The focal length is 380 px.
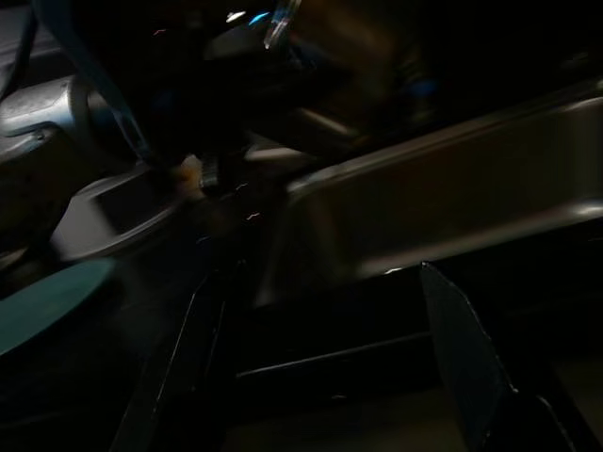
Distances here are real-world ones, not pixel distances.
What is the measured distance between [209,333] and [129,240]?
60.2 cm

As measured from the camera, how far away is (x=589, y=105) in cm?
51.2

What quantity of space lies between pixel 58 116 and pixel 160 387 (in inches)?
7.56

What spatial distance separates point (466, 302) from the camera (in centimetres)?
8.4

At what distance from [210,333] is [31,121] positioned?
0.196 metres

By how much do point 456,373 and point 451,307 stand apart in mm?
14

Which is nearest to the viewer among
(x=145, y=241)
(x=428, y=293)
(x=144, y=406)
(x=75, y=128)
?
(x=144, y=406)

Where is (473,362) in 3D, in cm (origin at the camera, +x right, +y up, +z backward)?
(3.5, -2.9, -7.8)

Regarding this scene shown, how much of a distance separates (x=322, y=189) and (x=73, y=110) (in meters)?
0.444

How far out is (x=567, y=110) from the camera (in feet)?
1.770

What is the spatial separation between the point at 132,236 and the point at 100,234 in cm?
4.8

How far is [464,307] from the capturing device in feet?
0.276

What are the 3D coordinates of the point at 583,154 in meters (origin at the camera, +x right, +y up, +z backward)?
(0.399, 0.087, -0.540)

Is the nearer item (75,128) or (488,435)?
(488,435)

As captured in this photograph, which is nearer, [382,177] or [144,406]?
[144,406]

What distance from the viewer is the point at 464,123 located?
583 millimetres

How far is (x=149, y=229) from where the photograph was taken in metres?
0.637

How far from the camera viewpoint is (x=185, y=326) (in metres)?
0.079

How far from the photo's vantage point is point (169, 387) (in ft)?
0.215

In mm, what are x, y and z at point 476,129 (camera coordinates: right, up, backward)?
(270, 134, -589)

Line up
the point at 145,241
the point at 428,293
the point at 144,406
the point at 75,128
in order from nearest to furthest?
the point at 144,406 < the point at 428,293 < the point at 75,128 < the point at 145,241

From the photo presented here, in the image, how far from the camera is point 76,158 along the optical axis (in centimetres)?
21.4

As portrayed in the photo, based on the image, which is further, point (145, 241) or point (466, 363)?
point (145, 241)
